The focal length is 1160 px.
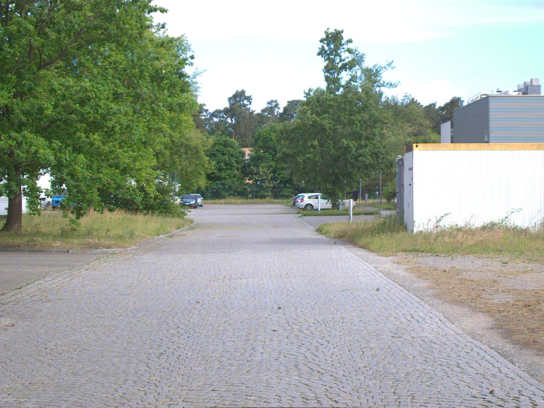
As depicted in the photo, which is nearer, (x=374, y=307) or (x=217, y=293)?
(x=374, y=307)

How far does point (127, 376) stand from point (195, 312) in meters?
5.00

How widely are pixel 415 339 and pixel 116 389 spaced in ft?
13.4

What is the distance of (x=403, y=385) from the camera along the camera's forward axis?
911 centimetres

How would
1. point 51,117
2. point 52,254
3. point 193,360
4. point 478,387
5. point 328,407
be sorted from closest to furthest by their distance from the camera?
point 328,407 < point 478,387 < point 193,360 < point 52,254 < point 51,117

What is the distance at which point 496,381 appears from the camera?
30.4 feet

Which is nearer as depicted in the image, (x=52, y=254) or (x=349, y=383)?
(x=349, y=383)

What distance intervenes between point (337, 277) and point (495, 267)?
11.9ft

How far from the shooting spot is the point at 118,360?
1064 centimetres

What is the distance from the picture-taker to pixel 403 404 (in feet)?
27.3

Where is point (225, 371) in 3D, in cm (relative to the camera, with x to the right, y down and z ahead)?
(-40, 142, 999)

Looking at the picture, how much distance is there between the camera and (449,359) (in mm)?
10493

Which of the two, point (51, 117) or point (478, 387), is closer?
point (478, 387)

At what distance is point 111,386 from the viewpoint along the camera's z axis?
30.2ft

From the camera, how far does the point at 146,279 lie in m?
20.5

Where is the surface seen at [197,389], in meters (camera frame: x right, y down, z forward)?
(-0.57, 1.41, 8.95)

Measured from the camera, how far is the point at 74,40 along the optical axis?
1393 inches

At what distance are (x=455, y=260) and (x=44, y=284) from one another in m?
9.21

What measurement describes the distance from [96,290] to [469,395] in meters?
10.7

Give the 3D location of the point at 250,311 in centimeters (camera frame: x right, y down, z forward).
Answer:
(-28, 134, 1469)

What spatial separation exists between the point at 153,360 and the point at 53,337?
203cm

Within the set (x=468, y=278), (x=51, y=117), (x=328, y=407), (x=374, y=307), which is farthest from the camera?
(x=51, y=117)

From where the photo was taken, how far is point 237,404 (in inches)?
331
